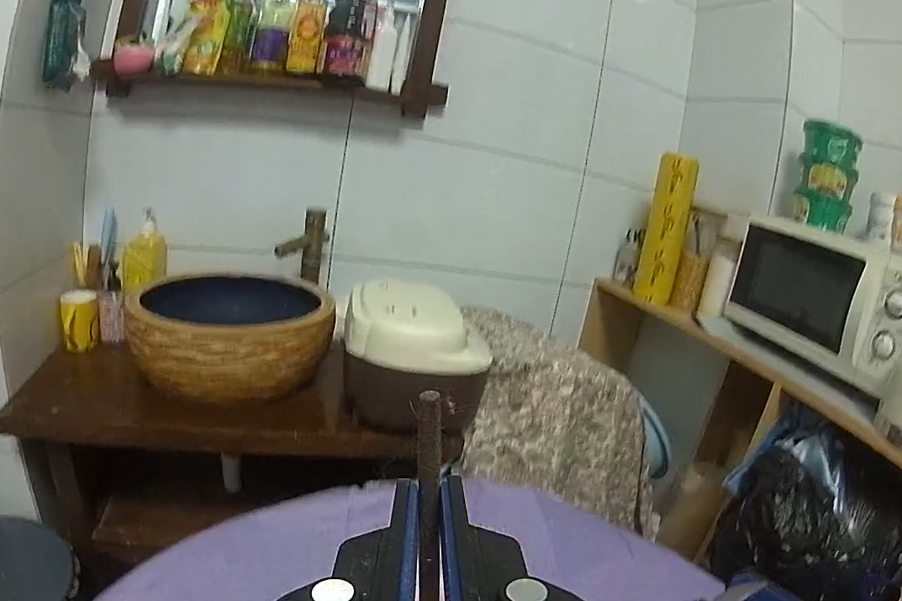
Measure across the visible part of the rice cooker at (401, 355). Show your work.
Actual size ≈ 22.2 cm
Opposite edges: (345, 354), (491, 357)
Size in pixels = √((491 - 345)² + (357 - 354)²) = 146 px
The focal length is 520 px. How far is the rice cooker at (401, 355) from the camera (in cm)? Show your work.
Depth = focal length × actual size / size in pixels = 520 × 22.2 / 146 = 79.1 cm
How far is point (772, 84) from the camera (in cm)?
88.6
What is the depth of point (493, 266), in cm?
123.6
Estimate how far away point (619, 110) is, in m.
1.153
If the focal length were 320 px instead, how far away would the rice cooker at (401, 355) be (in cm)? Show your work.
Depth = focal length × actual size / size in pixels = 320 × 22.2 / 146 = 48.7 cm
